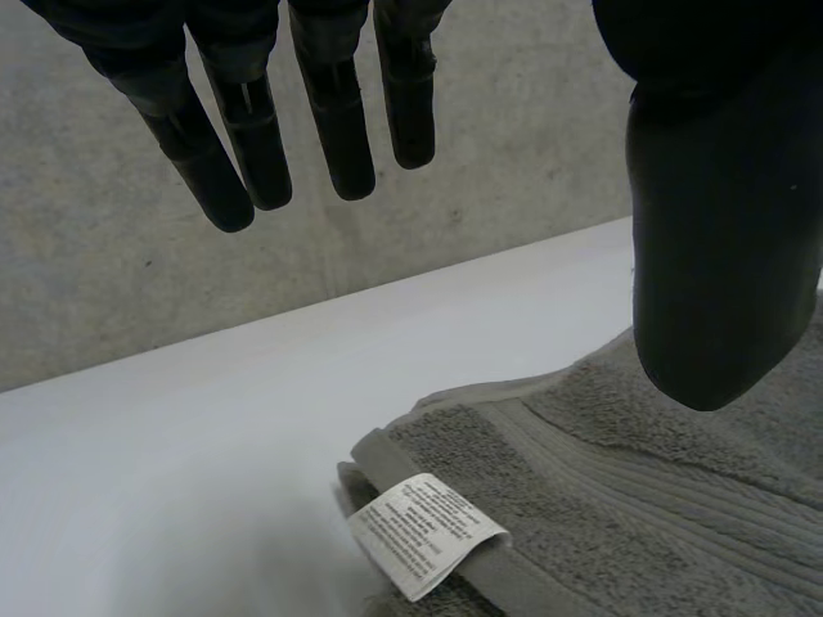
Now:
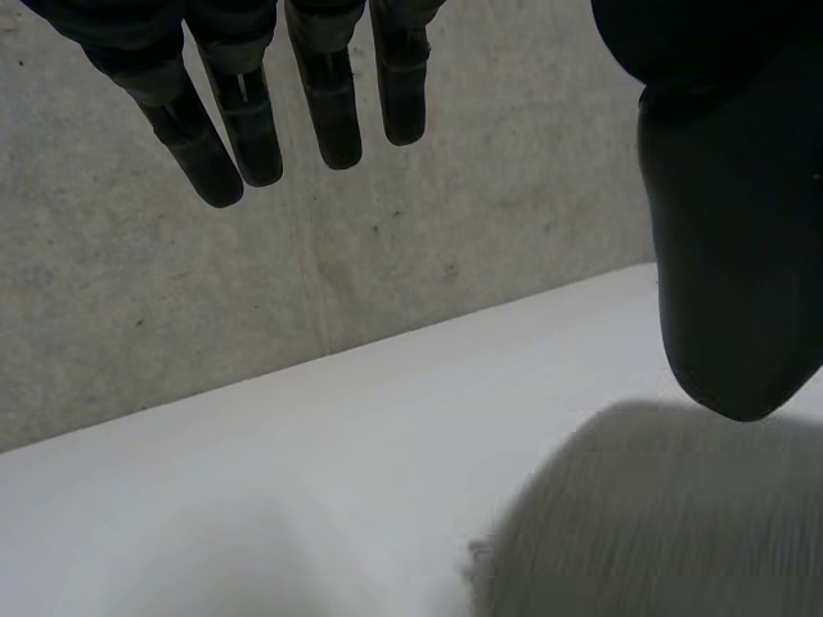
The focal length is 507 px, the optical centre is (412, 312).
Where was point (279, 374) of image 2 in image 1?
[286, 316]
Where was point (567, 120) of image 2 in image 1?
[575, 62]
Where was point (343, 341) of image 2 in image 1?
[349, 284]
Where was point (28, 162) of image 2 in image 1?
[32, 98]
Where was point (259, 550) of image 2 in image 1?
[274, 466]
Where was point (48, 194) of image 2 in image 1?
[53, 132]
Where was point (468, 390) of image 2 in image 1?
[472, 327]
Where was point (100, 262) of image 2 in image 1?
[108, 202]
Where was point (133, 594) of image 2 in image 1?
[158, 503]
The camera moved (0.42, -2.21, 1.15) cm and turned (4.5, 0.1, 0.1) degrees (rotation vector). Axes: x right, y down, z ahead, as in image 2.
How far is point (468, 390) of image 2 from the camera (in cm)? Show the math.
Same point in image 1: (472, 327)
Lens distortion: small
Corrected for the turn = (472, 327) rotated by (-4.5, -0.1, -0.1) degrees = (471, 367)
Disparity in y = 367 - 390 = -23 px
Pixels from centre = 367 - 312 = 55 px
Depth = (focal length × move down - pixels from centre × move ahead) / disparity = (507 × (-2.21) - 55 × 1.15) / (-23) = (-1120.47 - 63.25) / (-23) = -1183.72 / (-23) = 51.5 cm
